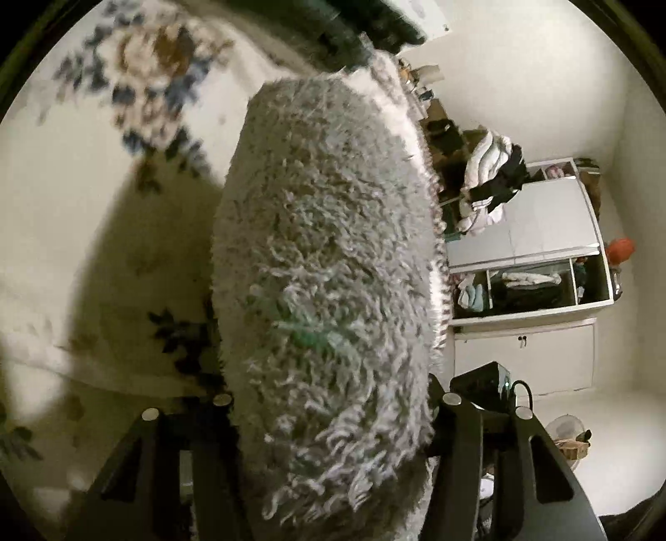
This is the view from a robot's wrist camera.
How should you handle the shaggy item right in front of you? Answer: I should pinch a fold of it firmly and lift slowly, so that the soft material doesn't slip or snag.
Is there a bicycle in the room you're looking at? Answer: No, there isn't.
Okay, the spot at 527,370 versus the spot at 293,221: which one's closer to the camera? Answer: The spot at 293,221 is the nearer one.
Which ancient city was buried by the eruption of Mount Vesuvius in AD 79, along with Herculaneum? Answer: Pompeii.
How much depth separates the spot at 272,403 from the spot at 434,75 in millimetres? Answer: The gap is 1317 millimeters.
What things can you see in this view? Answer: I can see a fluffy grey item, floral fabric, a white cabinet with clothes in and on it, a round reddish object and my black gripper.
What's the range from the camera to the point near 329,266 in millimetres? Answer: The depth is 74 millimeters.
